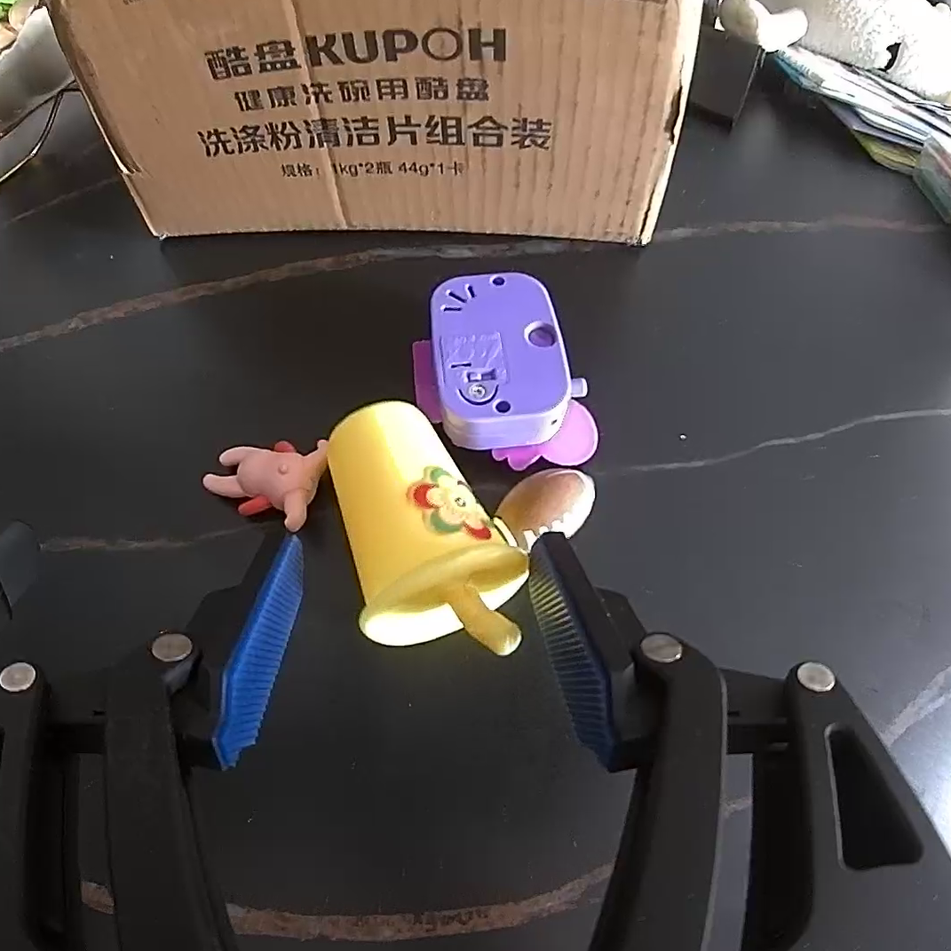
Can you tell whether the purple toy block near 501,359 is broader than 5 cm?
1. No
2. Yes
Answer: 1
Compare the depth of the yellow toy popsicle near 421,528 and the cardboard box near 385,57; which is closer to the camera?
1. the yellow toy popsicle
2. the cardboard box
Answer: 1
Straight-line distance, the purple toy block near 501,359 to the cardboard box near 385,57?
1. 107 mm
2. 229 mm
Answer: 1
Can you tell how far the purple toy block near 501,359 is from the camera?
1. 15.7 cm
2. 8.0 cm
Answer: 1
